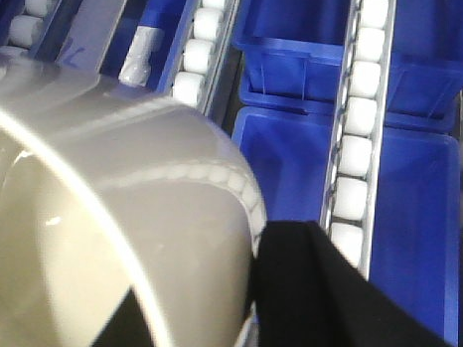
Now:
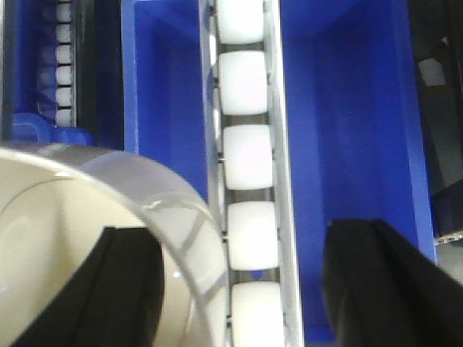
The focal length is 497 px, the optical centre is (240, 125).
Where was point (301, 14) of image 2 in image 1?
hidden
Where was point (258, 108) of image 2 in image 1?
[361, 173]
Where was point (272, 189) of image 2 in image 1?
[361, 222]
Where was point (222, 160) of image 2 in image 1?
[333, 197]
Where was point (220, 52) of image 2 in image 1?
[343, 136]
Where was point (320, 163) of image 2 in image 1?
hidden
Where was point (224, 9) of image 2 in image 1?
[350, 113]
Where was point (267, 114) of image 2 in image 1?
[366, 178]
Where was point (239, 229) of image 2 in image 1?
[337, 239]
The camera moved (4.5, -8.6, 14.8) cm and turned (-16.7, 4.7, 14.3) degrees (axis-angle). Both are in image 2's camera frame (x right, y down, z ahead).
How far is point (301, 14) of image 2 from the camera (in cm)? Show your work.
Same point in image 1: hidden, so can't triangulate
Depth by eye ≈ 68.9 cm
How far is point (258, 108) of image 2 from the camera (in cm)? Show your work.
Same point in image 1: (361, 173)
Lens distortion: small
Without the rotation = (361, 173) rotated by (16.7, -4.7, -14.3) degrees = (311, 2)
Disparity in y = 2 − 108 = -106 px
Pixels from centre = 2 − 125 = -123 px
Depth = (focal length × move down − pixels from centre × move ahead) ÷ disparity = (497 × (-8.6) − (-123) × 14.8) ÷ (-106) = (-4274.2 − (-1820.4)) ÷ (-106) = -2453.8 ÷ (-106) = 23.1 cm
